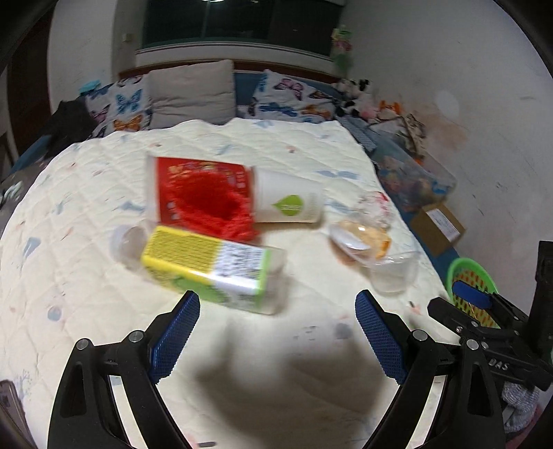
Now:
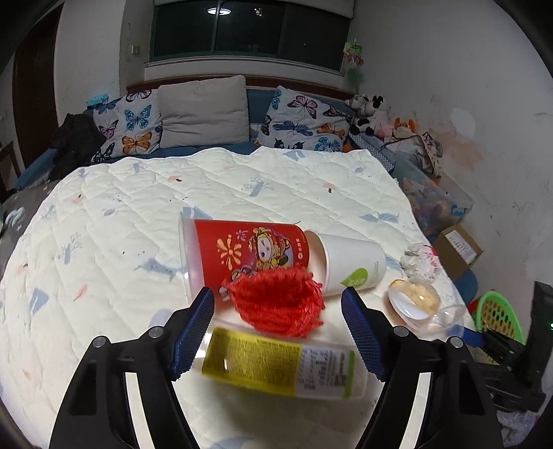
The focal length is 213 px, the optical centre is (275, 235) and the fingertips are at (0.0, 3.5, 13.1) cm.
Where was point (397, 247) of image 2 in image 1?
[352, 197]
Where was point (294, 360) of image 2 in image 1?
[213, 250]
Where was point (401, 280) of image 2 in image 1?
[349, 221]
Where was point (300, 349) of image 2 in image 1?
[221, 242]
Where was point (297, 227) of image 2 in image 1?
[241, 165]
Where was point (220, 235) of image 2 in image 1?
[172, 165]
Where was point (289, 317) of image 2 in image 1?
[219, 223]
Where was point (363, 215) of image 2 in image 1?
[321, 170]
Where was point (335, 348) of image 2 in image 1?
[253, 246]
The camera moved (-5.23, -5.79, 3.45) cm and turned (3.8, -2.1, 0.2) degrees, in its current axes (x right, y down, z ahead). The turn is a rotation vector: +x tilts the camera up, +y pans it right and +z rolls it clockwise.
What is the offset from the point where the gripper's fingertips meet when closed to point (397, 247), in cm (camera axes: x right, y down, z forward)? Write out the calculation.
Same point in image 1: (352, 197)
Lens distortion: too large to triangulate
Depth by eye ~ 29.1 cm
Right of the camera ~ 18.9 cm
Down from the camera ~ 1.9 cm
Offset = (right, down, depth) - fingertips = (18.9, 1.9, 29.1) - (0.0, 3.5, 13.1) = (18.9, -1.6, 16.0) cm
Between the fingers? no
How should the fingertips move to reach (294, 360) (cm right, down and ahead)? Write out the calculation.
Same point in image 1: (213, 250)
Lens distortion: too large to triangulate
Depth by eye ~ 11.9 cm
Right of the camera ~ 1.2 cm
Down from the camera ~ 8.0 cm
Offset = (right, down, depth) - fingertips = (1.2, 8.0, 11.9) - (0.0, 3.5, 13.1) = (1.2, 4.5, -1.2) cm
Between the fingers? no
